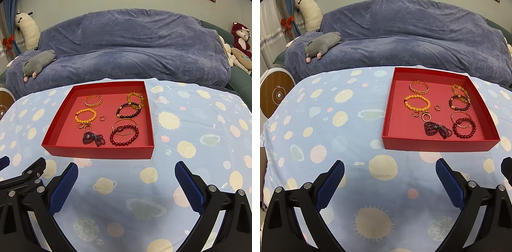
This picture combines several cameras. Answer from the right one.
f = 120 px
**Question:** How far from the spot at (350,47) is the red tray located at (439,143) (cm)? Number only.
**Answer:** 99.9

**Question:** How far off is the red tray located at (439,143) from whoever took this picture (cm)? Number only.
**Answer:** 18.5

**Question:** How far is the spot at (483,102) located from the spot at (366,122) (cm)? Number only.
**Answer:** 29.7

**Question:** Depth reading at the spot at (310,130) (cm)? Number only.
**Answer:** 27.6

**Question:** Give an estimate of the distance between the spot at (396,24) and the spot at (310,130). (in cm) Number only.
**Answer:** 118.4

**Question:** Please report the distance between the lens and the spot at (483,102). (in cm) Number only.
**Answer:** 21.9

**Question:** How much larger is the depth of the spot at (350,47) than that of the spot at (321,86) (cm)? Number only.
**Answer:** 40.1

